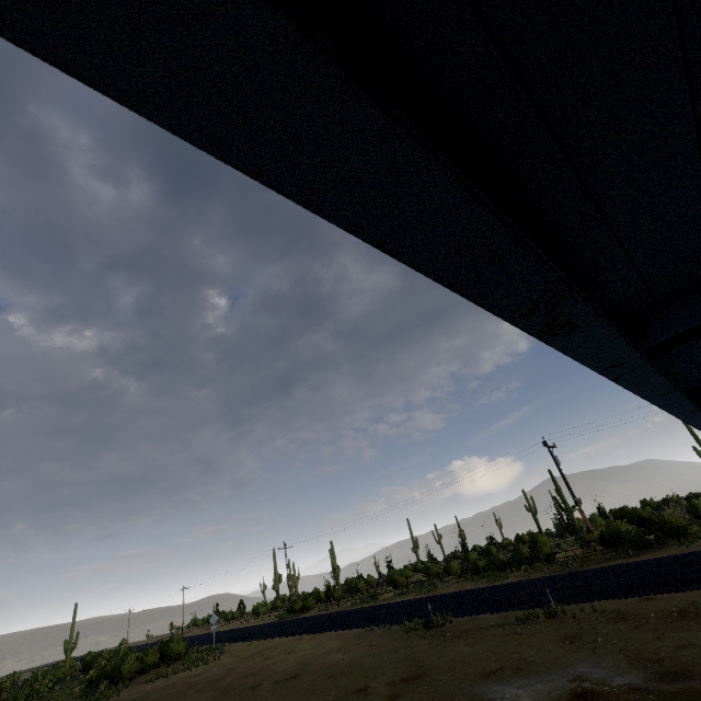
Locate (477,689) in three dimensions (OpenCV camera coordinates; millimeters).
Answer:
(3271, 8765, 9062)

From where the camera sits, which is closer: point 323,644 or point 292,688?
point 292,688

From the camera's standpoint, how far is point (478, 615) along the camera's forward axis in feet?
53.4

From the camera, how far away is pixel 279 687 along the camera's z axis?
14.4m

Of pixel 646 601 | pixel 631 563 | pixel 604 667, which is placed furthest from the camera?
pixel 631 563

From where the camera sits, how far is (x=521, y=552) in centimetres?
2828

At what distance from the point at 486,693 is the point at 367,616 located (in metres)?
20.2

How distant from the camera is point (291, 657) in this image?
19047 millimetres

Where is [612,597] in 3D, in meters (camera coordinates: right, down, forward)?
(9.81, 9.23, 13.10)

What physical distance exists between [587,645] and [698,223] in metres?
13.0

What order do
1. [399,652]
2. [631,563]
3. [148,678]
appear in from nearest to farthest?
[399,652], [631,563], [148,678]

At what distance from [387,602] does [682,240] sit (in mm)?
36586

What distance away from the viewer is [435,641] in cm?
1445

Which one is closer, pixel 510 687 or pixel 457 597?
pixel 510 687

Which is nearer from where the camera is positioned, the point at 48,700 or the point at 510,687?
the point at 510,687

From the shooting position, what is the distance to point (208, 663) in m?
25.0

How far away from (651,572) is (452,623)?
354 inches

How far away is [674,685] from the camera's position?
6875 mm

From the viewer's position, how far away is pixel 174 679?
2241cm

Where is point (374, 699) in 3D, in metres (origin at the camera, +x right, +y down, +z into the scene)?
(0.69, 10.20, 10.25)

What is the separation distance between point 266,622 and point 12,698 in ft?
84.5

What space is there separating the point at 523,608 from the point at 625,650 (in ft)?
23.9

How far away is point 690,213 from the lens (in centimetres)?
153
